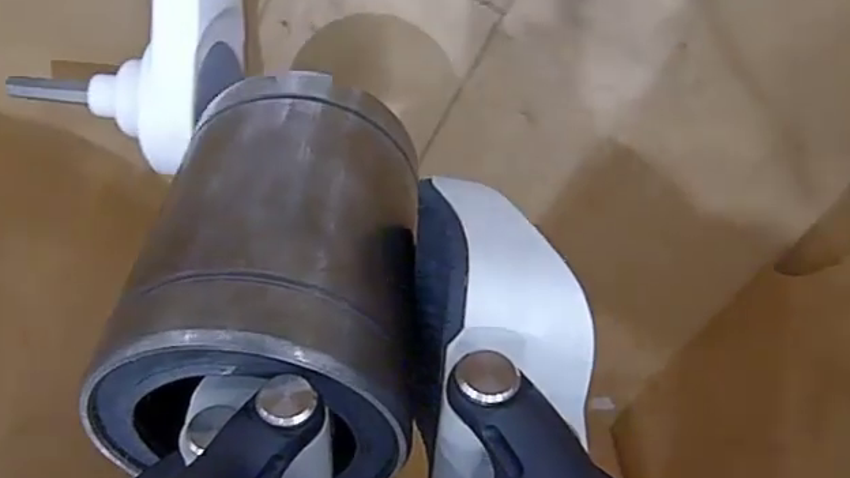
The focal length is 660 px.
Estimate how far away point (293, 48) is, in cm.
18.7
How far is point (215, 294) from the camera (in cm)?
9.3
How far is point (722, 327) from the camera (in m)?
0.206
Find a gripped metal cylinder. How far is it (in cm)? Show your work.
Location: (274, 262)
Edges: (139, 258), (412, 298)
Size in pixels = √((412 - 139)² + (298 - 258)²) = 276 px
True size ≈ 4.3 cm
Distance from the camera = focal length · true size / size in pixels = 660 · 4.3 / 276 = 10.3 cm
